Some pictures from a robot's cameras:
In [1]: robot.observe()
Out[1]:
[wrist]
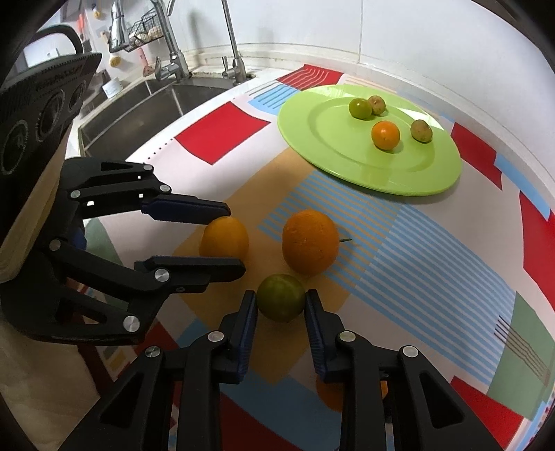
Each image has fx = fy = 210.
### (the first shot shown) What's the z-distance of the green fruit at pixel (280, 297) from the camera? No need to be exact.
107 millimeters

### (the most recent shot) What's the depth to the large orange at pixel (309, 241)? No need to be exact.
118 millimeters

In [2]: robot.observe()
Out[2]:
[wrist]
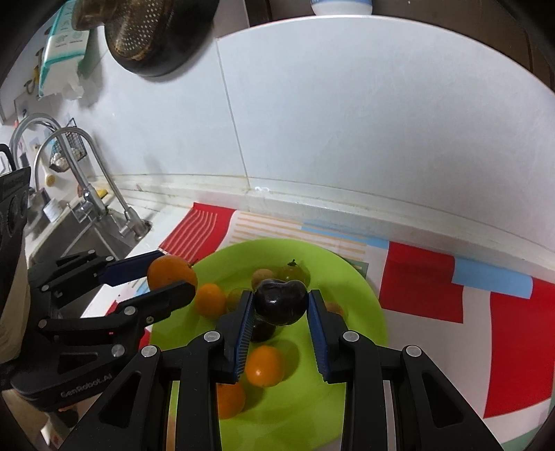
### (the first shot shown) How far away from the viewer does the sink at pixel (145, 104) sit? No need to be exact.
414 millimeters

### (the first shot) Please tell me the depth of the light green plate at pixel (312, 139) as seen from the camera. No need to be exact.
194 millimeters

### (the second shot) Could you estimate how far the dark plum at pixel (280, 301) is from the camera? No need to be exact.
104 millimeters

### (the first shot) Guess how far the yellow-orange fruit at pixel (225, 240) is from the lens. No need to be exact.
125 millimeters

